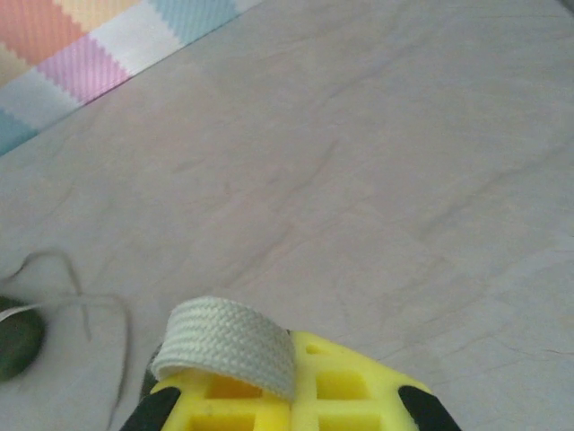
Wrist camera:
What distance is the spot at [535, 137] from the camera at in inches? Answer in a sentence.

The camera depth at the spot at [535, 137] is 11.6 in.

What distance is the spot at [388, 171] from the camera at in inches? Answer in a sentence.

The camera depth at the spot at [388, 171] is 12.9 in.

What distance is the spot at [29, 250] from the camera at in inches? Answer in a sentence.

The camera depth at the spot at [29, 250] is 17.8 in.

What distance is the spot at [475, 189] from the camera at in inches? Answer in a sentence.

The camera depth at the spot at [475, 189] is 11.7 in.

What distance is the spot at [182, 400] from the camera at in inches? Answer in a sentence.

The camera depth at the spot at [182, 400] is 2.4 in.

What distance is the spot at [390, 54] from the camera at in inches? Answer in a sentence.

The camera depth at the spot at [390, 54] is 14.5 in.

